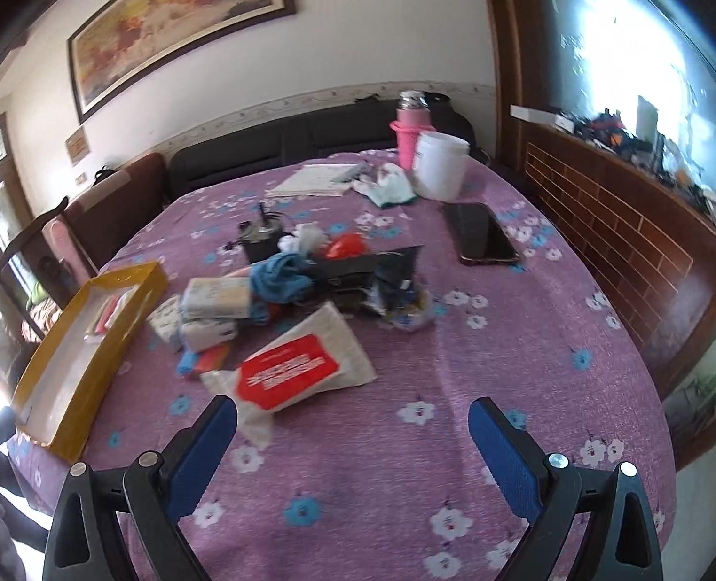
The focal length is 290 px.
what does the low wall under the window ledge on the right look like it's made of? brick with wood trim
Which one is deeper in the image, the red label at pixel (296, 367) or the pink bottle at pixel (411, 132)? the pink bottle
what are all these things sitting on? they're on a table covered with a purple floral cloth.
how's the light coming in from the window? it's very bright and looks washed out at the top right.
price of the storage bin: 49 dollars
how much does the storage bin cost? 49 dollars
